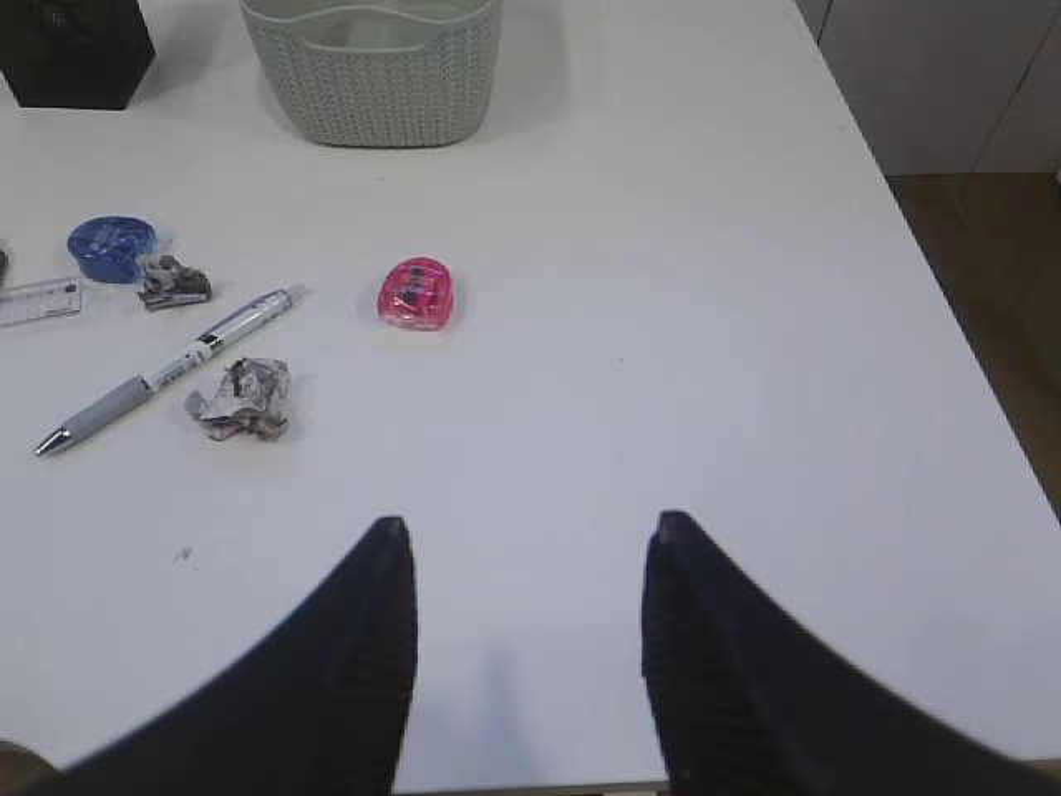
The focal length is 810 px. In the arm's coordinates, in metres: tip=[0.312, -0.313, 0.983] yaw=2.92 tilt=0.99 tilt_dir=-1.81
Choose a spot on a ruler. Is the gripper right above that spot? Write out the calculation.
Ruler: at (42, 299)
Going straight down, the gripper lands at: (505, 750)
Gap right in the image ≈ -0.242 m
Gap up in the image ≈ 0.223 m
Image right, in the arm's axes = (cos(yaw), sin(yaw)) = (cos(2.92), sin(2.92)) = (-0.976, 0.220)
Image up, in the arm's axes = (-sin(yaw), cos(yaw)) = (-0.220, -0.976)
Move = gap right × image right + gap up × image up = -0.242 × (-0.976, 0.220) + 0.223 × (-0.220, -0.976) = (0.187, -0.271) m
Target = tip + move = (0.312, -0.313) + (0.187, -0.271) = (0.499, -0.584) m
Distance to move = √(0.187² + (-0.271)²) = 0.329 m
Lined up (within 0.02 m)? 0.329 ≥ 0.02, so no
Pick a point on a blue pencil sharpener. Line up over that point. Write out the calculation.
Blue pencil sharpener: at (108, 244)
Going straight down, the gripper lands at: (505, 750)
Gap right in the image ≈ -0.214 m
Gap up in the image ≈ 0.256 m
Image right, in the arm's axes = (cos(yaw), sin(yaw)) = (cos(2.92), sin(2.92)) = (-0.976, 0.220)
Image up, in the arm's axes = (-sin(yaw), cos(yaw)) = (-0.220, -0.976)
Move = gap right × image right + gap up × image up = -0.214 × (-0.976, 0.220) + 0.256 × (-0.220, -0.976) = (0.153, -0.297) m
Target = tip + move = (0.312, -0.313) + (0.153, -0.297) = (0.465, -0.610) m
Distance to move = √(0.153² + (-0.297)²) = 0.334 m
Lined up to begin with (within 0.02 m)? 0.334 ≥ 0.02, so no
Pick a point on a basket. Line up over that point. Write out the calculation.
Basket: at (367, 73)
Going straight down, the gripper lands at: (505, 750)
Gap right in the image ≈ -0.078 m
Gap up in the image ≈ 0.357 m
Image right, in the arm's axes = (cos(yaw), sin(yaw)) = (cos(2.92), sin(2.92)) = (-0.976, 0.220)
Image up, in the arm's axes = (-sin(yaw), cos(yaw)) = (-0.220, -0.976)
Move = gap right × image right + gap up × image up = -0.078 × (-0.976, 0.220) + 0.357 × (-0.220, -0.976) = (-0.002, -0.366) m
Target = tip + move = (0.312, -0.313) + (-0.002, -0.366) = (0.310, -0.679) m
Distance to move = √((-0.002)² + (-0.366)²) = 0.366 m
Lined up to begin with (within 0.02 m)? 0.366 ≥ 0.02, so no
